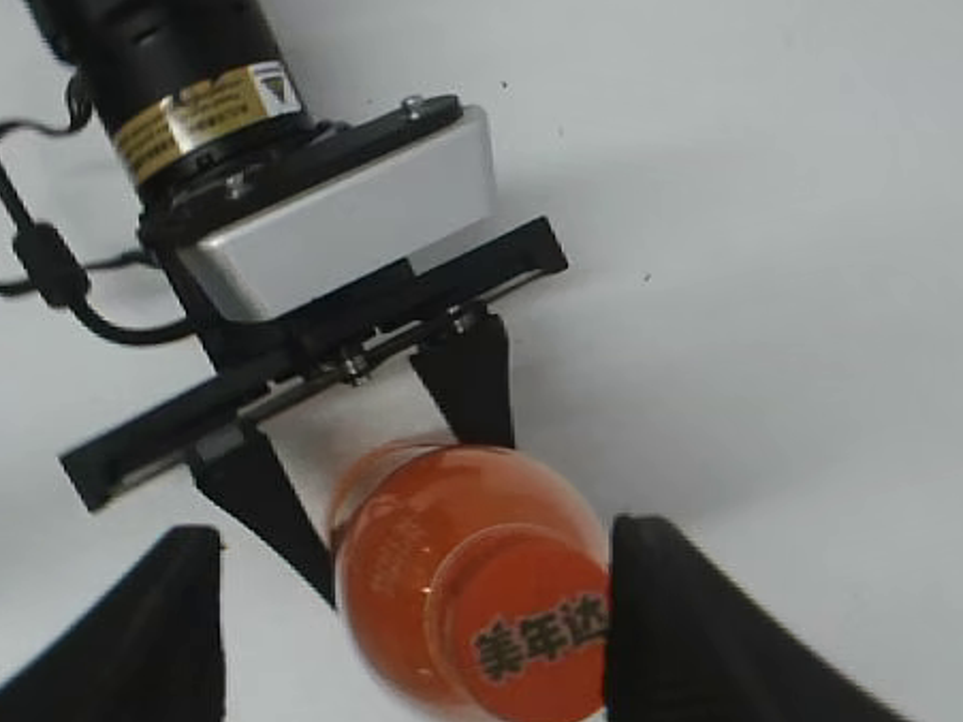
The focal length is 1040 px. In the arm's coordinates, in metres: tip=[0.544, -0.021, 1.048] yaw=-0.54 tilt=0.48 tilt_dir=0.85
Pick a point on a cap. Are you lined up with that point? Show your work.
Cap: at (528, 631)
Going straight down, the gripper lands at: (377, 534)
Error right in the picture ~ 0.020 m
Error up in the picture ~ -0.010 m
Picture right, in the arm's axes = (cos(yaw), sin(yaw)) = (cos(-0.54), sin(-0.54)) = (0.858, -0.514)
Picture up, in the arm's axes = (-sin(yaw), cos(yaw)) = (0.514, 0.858)
Move = error right * picture right + error up * picture up = 0.020 * (0.858, -0.514) + (-0.010) * (0.514, 0.858) = (0.012, -0.019) m
Goal = tip + move = (0.544, -0.021) + (0.012, -0.019) = (0.556, -0.040) m
Length of the move = sqrt(0.012**2 + (-0.019)**2) = 0.022 m
Lined up (within 0.02 m)? 0.022 >= 0.02, so no
